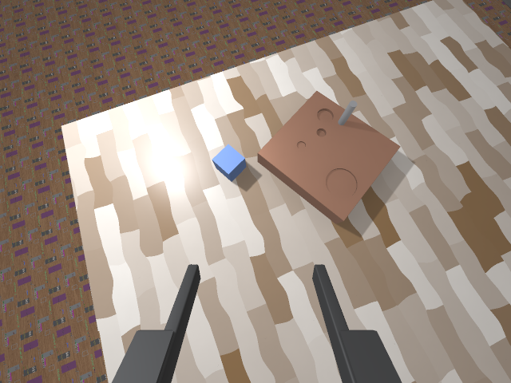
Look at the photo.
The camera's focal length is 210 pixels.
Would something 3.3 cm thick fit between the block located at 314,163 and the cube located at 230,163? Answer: No
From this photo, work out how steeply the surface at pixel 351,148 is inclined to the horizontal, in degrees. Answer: Approx. 0°
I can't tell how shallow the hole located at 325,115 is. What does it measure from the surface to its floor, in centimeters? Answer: Approx. 0.6 cm
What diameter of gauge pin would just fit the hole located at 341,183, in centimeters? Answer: Approx. 5.1 cm
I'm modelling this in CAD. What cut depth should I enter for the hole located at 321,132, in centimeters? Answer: Approx. 0.6 cm
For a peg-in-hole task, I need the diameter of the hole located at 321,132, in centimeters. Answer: Approx. 1.7 cm
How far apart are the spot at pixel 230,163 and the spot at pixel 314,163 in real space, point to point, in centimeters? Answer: Approx. 14.2 cm
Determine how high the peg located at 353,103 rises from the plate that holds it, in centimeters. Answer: Approx. 4.9 cm
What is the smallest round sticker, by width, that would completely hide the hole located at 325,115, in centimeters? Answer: Approx. 3.0 cm
